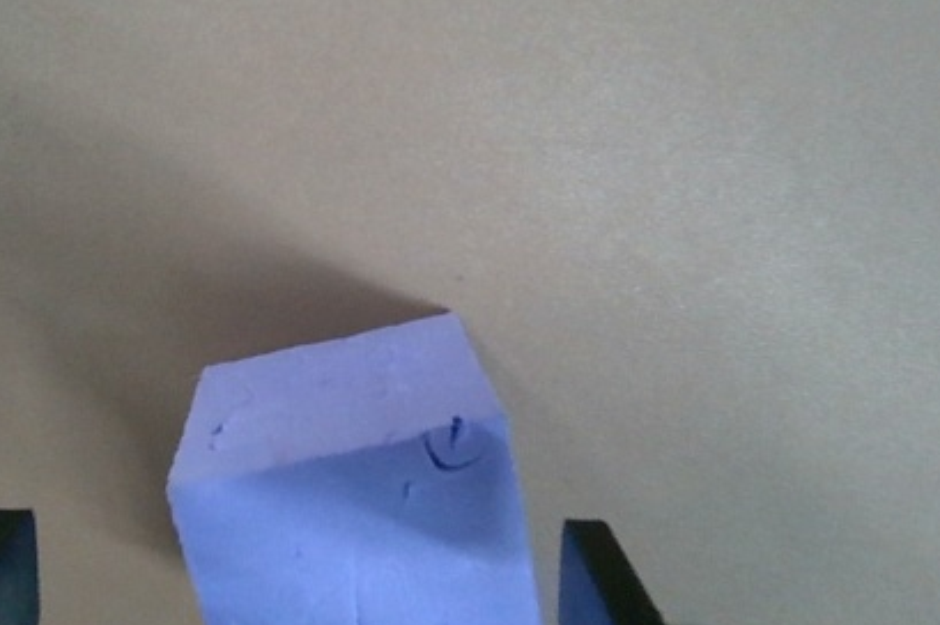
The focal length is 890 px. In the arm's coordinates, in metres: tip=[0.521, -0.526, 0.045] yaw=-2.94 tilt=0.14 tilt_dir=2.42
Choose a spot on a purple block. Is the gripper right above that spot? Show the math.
Purple block: pixel (345, 504)
Where the gripper would land: (300, 562)
Error right in the picture ~ 0.009 m
Error up in the picture ~ 0.017 m
Picture right, in the arm's axes = (cos(yaw), sin(yaw)) = (cos(-2.94), sin(-2.94)) = (-0.980, -0.200)
Picture up, in the arm's axes = (-sin(yaw), cos(yaw)) = (0.200, -0.980)
Move = error right * picture right + error up * picture up = 0.009 * (-0.980, -0.200) + 0.017 * (0.200, -0.980) = (-0.005, -0.018) m
Goal = tip + move = (0.521, -0.526) + (-0.005, -0.018) = (0.516, -0.544) m
Length of the move = sqrt((-0.005)**2 + (-0.018)**2) = 0.019 m
Lined up (within 0.02 m)? 0.019 < 0.02, so yes
